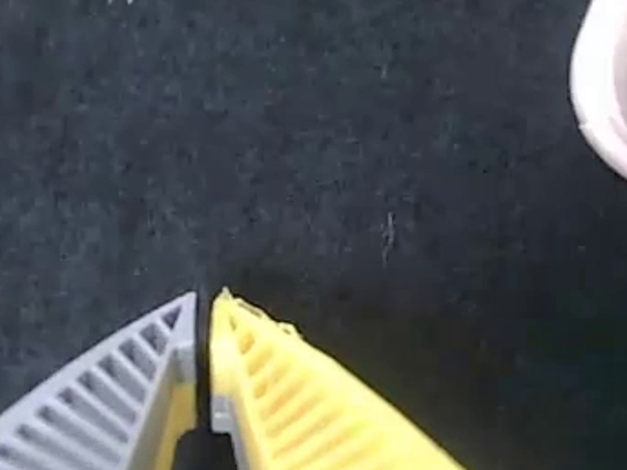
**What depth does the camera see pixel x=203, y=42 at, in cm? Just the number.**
13.7

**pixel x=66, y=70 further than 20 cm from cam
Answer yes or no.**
No

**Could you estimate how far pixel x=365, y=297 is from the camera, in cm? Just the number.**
13.9

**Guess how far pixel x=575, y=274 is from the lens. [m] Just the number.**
0.143

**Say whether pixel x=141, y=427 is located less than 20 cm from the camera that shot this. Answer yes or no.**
Yes

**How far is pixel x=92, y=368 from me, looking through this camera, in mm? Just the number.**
106

